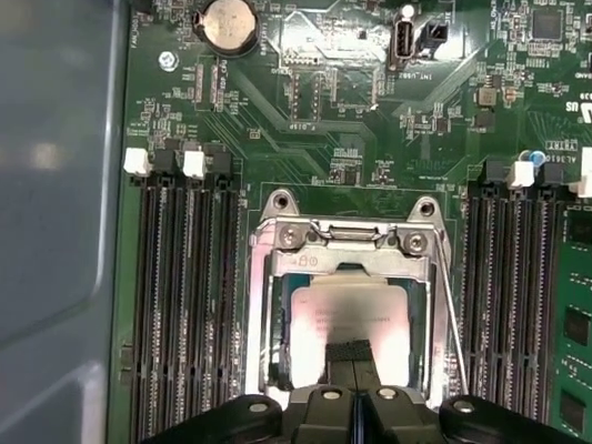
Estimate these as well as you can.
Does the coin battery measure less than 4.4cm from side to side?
Yes.
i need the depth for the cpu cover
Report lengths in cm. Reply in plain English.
The depth is 16.3cm.
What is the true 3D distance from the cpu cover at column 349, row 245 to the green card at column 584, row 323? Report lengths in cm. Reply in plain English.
About 8.4cm apart.
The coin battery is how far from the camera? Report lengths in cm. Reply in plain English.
Looks like 16.5cm.
